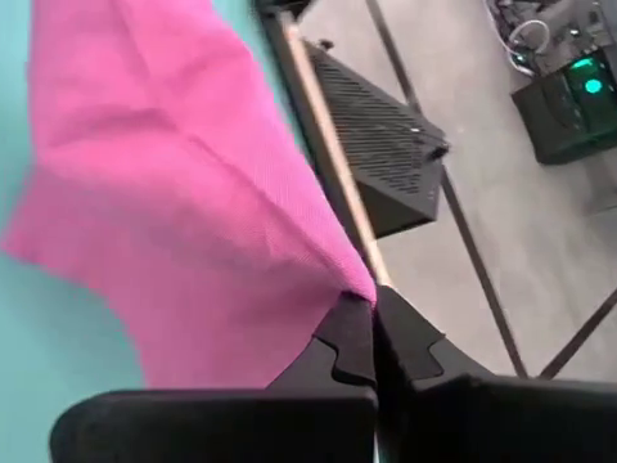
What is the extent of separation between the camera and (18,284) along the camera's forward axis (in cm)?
27.0

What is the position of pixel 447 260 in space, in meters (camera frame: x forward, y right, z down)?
(1.681, 0.566, 0.117)

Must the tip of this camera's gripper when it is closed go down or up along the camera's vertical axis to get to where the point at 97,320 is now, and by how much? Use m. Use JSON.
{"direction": "down", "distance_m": 0.043}

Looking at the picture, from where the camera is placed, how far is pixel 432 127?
37.35 inches

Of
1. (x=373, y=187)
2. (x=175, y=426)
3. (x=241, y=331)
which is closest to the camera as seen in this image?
(x=175, y=426)

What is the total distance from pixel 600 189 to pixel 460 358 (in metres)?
2.968

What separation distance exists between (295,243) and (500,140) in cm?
224.9

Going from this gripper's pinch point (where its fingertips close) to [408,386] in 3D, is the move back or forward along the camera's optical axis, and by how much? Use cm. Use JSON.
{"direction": "back", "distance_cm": 4.6}

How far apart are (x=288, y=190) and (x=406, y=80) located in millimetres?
1857

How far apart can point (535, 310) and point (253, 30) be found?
1936mm

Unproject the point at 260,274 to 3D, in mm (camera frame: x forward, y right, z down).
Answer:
(129, -15, 13)

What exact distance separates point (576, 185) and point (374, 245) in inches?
98.43

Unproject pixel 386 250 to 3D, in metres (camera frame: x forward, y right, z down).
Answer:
(1.509, 0.282, 0.067)

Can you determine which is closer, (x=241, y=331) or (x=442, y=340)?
(x=442, y=340)

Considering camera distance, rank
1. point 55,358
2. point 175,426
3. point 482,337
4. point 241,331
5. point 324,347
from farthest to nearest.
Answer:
point 482,337 → point 55,358 → point 241,331 → point 324,347 → point 175,426

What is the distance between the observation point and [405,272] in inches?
60.46

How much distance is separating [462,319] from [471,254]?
29.4 centimetres

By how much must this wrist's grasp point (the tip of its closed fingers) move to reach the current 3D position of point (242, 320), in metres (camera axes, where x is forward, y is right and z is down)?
(0.034, -0.036, 0.012)

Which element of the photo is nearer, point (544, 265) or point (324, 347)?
point (324, 347)

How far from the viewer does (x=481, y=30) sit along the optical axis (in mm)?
2248

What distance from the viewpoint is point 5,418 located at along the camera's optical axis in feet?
0.828

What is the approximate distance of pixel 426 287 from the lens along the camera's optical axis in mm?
1577

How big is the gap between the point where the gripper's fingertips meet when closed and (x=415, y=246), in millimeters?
1540

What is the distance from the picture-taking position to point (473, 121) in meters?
1.997

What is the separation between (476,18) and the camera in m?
2.253

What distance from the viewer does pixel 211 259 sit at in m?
0.141

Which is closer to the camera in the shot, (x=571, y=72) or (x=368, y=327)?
(x=368, y=327)
